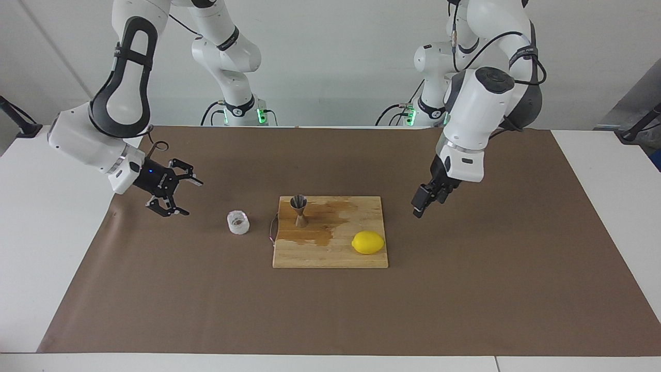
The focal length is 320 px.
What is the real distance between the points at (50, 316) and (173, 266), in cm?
31.0
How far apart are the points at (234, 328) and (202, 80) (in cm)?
145.8
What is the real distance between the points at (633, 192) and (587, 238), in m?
0.304
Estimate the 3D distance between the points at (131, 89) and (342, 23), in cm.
117.7
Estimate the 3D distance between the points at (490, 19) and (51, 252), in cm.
130.6
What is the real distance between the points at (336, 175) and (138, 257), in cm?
65.7
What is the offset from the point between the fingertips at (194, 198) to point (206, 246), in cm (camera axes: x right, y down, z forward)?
0.9, 14.4, 6.3
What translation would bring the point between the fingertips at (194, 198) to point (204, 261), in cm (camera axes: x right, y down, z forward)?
1.1, 18.3, 3.8
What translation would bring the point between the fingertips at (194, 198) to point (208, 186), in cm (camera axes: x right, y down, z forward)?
-3.5, -3.4, 19.1
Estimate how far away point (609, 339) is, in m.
0.811
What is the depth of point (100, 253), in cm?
92.4
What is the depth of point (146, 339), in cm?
79.4
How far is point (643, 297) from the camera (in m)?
0.873
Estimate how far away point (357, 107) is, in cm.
196.4
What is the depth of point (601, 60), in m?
1.744
